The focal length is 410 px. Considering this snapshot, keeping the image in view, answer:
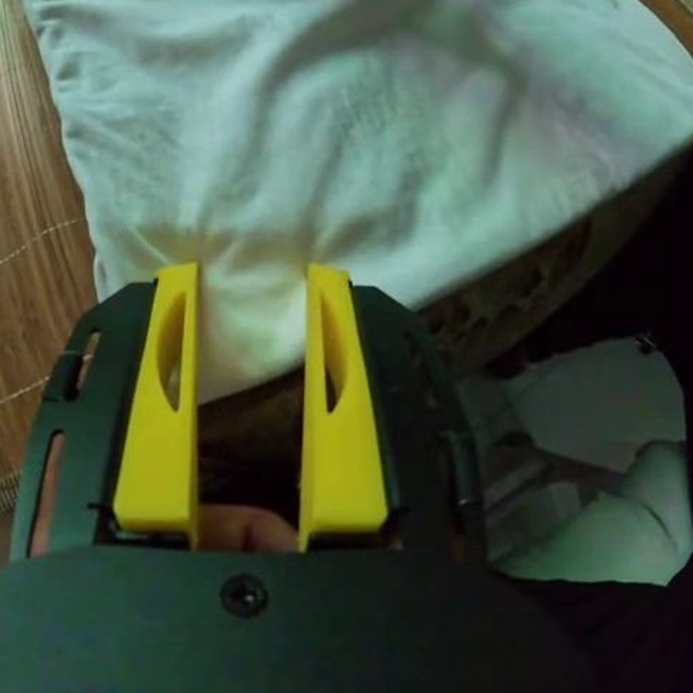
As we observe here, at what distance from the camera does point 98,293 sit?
0.551 ft

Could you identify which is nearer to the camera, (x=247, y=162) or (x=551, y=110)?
(x=247, y=162)

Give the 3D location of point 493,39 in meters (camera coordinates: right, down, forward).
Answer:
(0.146, -0.255, 0.287)

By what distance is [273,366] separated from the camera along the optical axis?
194 mm

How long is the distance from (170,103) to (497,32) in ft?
0.975

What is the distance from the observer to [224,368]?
184mm

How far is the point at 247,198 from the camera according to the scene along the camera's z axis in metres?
0.209

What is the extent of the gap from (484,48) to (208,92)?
23.7cm

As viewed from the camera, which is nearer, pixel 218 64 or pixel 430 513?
pixel 430 513

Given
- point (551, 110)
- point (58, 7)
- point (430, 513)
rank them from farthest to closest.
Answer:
point (551, 110) > point (58, 7) > point (430, 513)

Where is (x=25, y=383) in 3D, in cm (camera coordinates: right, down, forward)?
(-16.5, 2.6, 16.9)

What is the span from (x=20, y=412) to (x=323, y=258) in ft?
0.596

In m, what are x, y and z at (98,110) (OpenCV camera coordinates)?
(-0.143, -0.140, 0.183)

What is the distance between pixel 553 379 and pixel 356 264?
94.3 centimetres

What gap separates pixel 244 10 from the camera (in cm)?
22.4

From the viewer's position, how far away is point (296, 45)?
8.75 inches

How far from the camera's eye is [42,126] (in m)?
0.187

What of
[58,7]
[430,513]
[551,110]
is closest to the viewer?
[430,513]

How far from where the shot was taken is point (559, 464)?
0.771 m

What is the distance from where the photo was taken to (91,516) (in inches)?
2.24

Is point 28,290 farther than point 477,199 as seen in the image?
No

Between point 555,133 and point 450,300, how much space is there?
6.60 inches

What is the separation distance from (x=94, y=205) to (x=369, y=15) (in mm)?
252
